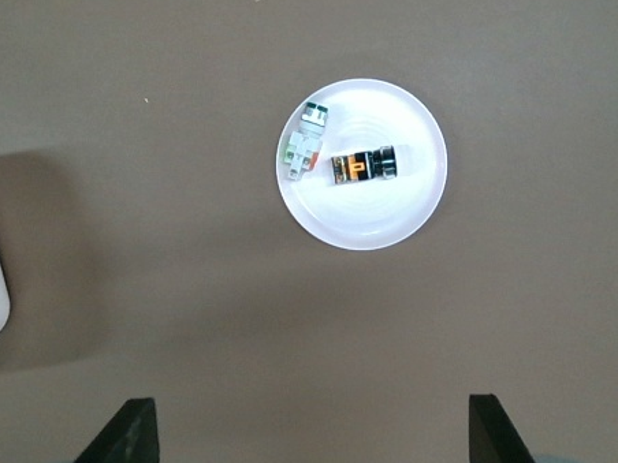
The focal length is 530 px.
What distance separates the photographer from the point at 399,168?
574mm

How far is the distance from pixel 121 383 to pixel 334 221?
330 mm

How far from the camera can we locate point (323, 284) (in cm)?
61.1

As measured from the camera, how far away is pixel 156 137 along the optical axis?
61.0 centimetres

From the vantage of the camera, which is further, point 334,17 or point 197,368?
point 197,368

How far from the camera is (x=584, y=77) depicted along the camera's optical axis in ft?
1.757

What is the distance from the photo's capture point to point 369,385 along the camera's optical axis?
623 millimetres

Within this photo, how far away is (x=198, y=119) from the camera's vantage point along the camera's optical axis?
0.600 meters

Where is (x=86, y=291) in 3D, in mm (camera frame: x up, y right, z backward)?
(-71, -263, -652)

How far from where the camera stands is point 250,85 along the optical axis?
1.922ft

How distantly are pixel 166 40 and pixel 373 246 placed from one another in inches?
12.78

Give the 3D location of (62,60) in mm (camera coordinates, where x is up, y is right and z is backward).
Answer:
(194, -278, -610)

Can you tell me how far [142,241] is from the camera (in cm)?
63.2

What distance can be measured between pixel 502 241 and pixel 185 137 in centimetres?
37.4

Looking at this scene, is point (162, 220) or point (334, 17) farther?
point (162, 220)

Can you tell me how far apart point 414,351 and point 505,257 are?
0.149m
